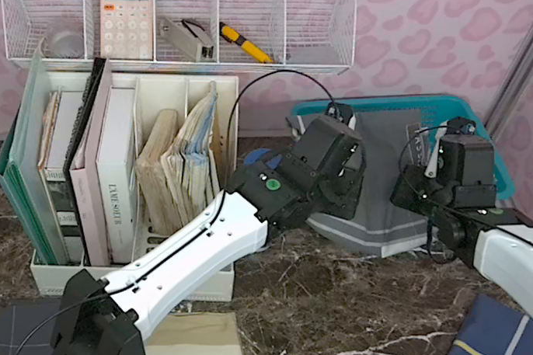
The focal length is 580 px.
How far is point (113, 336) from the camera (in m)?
0.532
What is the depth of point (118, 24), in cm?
96.5
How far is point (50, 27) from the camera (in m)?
0.986
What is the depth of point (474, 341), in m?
0.922
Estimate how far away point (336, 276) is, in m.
1.016
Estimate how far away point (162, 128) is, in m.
0.968
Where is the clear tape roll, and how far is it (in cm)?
(68, 46), 100.0 cm
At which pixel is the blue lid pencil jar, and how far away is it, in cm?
(276, 161), 68.4 cm
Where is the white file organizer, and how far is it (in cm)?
(136, 156), 93.3 cm
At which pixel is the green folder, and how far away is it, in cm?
(17, 172), 77.1 cm
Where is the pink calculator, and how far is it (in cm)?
(127, 29), 96.6 cm
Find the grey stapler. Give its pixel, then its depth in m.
(186, 33), 1.009 m
